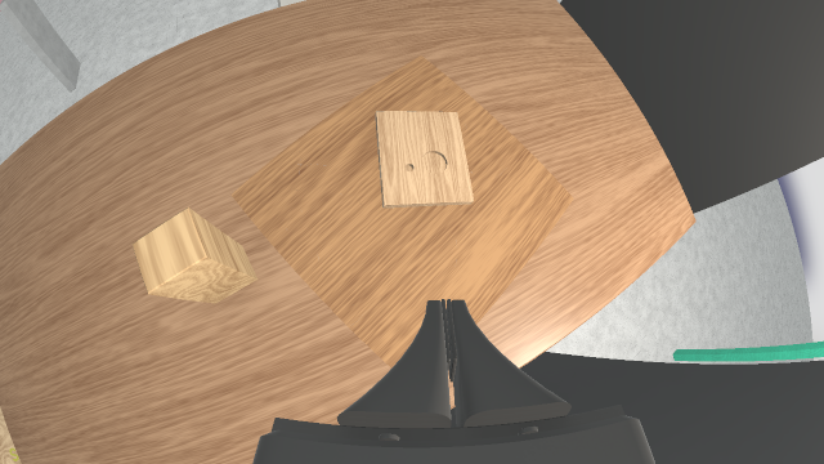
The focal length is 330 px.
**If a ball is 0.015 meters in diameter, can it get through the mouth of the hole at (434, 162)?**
yep

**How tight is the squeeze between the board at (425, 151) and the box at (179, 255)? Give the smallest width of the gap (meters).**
0.128

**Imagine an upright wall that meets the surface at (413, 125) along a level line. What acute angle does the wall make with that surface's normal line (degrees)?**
0

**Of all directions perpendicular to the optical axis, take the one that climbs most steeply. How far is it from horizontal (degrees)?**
18

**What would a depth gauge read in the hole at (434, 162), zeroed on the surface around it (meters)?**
0.004

